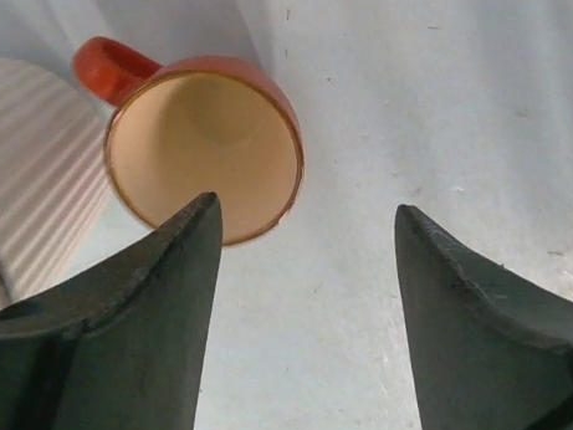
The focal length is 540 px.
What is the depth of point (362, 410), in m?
0.302
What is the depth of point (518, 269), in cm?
25.9
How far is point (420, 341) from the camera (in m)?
0.114
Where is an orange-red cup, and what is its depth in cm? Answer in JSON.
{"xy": [204, 133], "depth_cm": 22.2}
